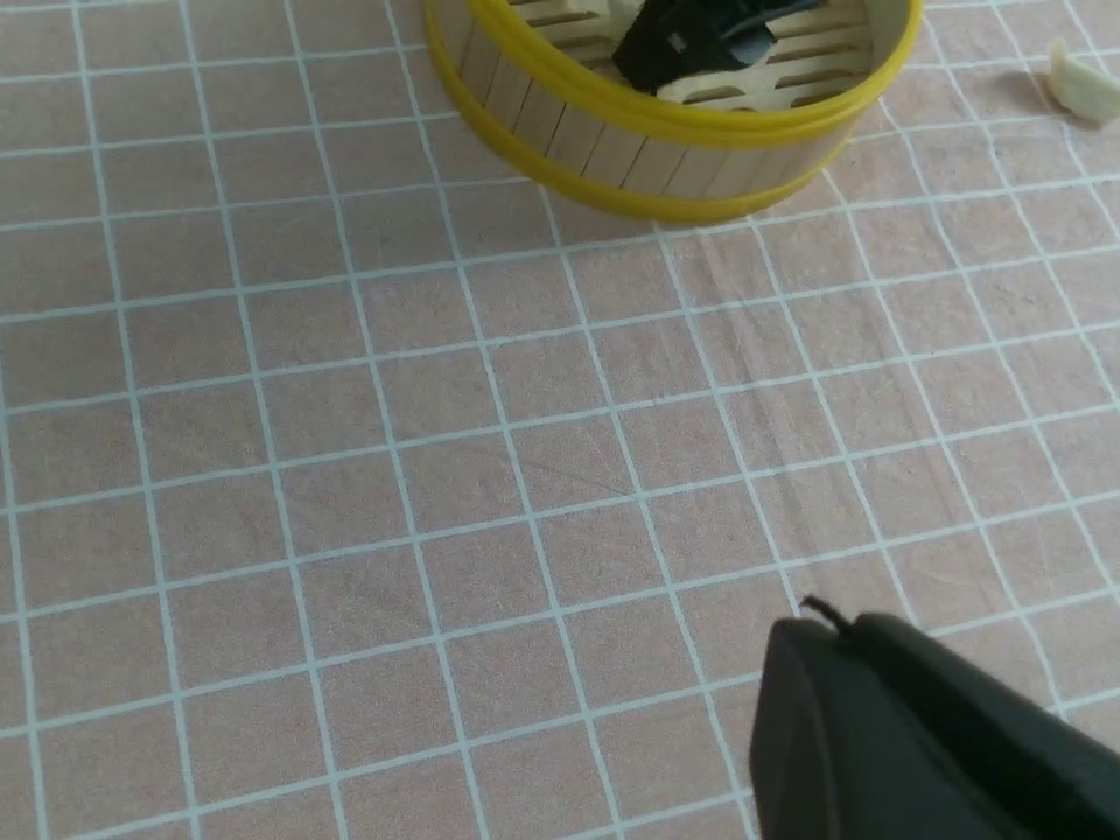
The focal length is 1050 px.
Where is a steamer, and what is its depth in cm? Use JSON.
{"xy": [664, 110], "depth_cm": 43.8}
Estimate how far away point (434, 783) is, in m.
0.39
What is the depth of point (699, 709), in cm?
41.4
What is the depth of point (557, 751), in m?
0.40
